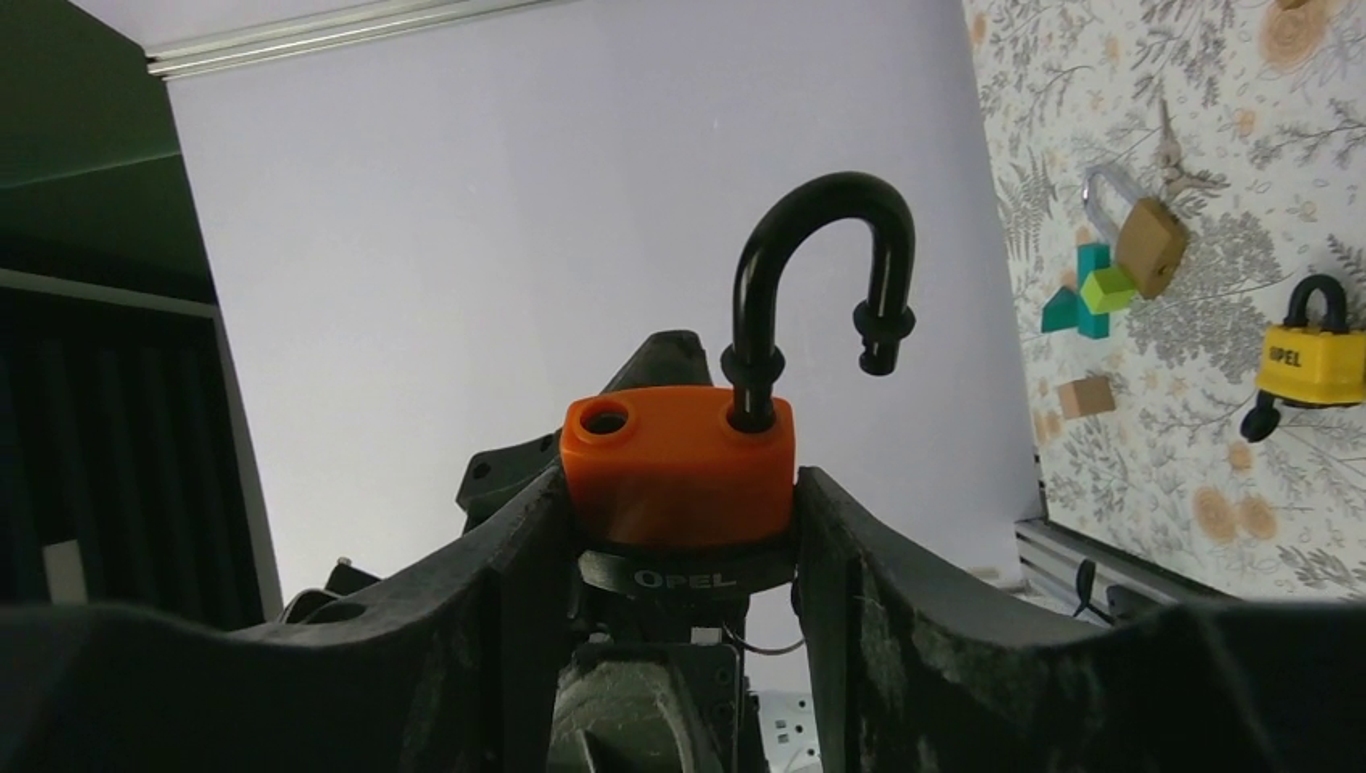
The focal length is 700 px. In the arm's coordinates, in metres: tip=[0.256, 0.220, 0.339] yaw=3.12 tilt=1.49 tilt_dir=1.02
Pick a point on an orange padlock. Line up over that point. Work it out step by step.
Orange padlock: at (677, 459)
Where the gripper would land: right of the image
Offset right in the image ~ -0.014 m
Offset up in the image ~ 0.021 m
Image right, in the arm's axes = (cos(yaw), sin(yaw)) = (cos(3.12), sin(3.12)) = (-1.000, 0.022)
Image up, in the arm's axes = (-sin(yaw), cos(yaw)) = (-0.022, -1.000)
Move = offset right * image right + offset up * image up = -0.014 * (-1.000, 0.022) + 0.021 * (-0.022, -1.000) = (0.014, -0.021) m
New position = tip + move = (0.256, 0.220) + (0.014, -0.021) = (0.270, 0.199) m
Length of the move = sqrt(0.014**2 + (-0.021)**2) = 0.025 m
Lined up before the move (within 0.02 m)? 0.025 >= 0.02, so no
